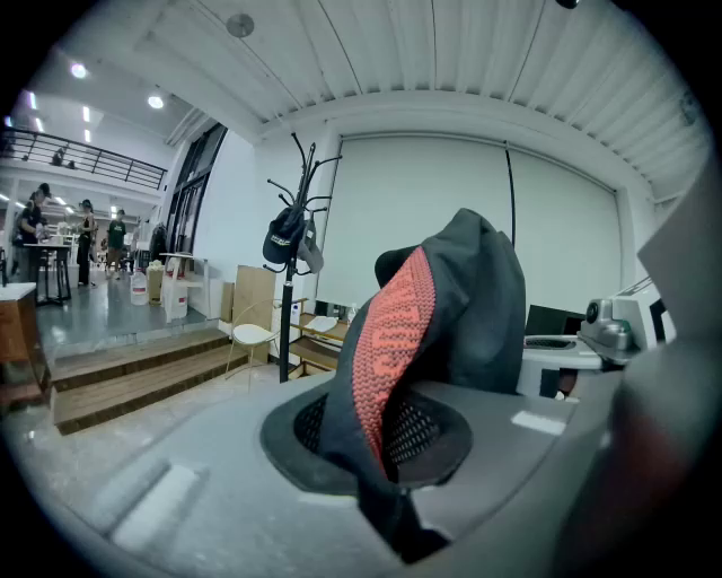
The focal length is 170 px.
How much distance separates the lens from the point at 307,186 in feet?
2.521

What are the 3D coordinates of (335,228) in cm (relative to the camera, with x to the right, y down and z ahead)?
(-24.8, -57.2, 162.6)

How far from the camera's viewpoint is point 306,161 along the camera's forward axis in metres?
0.760

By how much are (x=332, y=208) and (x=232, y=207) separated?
4.719 feet

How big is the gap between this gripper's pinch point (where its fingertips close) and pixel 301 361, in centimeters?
158.8

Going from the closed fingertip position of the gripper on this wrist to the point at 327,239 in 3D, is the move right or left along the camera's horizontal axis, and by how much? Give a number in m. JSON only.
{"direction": "left", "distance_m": 0.338}

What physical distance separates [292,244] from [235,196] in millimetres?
2011

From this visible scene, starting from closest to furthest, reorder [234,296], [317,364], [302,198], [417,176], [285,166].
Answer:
[302,198] < [317,364] < [417,176] < [285,166] < [234,296]

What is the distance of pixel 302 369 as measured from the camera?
1431mm

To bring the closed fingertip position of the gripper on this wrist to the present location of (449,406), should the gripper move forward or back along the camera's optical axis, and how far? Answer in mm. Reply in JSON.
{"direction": "back", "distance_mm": 57}

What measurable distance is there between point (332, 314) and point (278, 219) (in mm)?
1480

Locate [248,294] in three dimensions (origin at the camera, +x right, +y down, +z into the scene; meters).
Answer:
(-1.255, 0.087, 1.712)

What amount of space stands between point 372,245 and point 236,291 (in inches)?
65.71

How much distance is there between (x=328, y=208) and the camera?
164.2 cm

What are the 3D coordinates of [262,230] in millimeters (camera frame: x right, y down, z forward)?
(-1076, -608, 1668)

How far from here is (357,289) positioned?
1.579 m

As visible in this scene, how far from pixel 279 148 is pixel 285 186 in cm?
64.3

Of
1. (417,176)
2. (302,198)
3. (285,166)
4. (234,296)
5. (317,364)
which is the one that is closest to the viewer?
(302,198)

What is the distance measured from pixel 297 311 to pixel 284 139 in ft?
6.762

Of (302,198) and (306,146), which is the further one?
(306,146)

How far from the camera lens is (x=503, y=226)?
3.915ft

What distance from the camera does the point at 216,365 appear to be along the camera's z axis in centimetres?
122.5

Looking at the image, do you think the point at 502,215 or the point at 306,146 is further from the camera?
the point at 306,146

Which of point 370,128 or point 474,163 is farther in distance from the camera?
point 370,128

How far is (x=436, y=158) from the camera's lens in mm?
1338

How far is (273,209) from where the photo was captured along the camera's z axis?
1624 millimetres

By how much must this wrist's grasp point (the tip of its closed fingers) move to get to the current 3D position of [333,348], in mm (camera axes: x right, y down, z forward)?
(-248, 490, 1323)
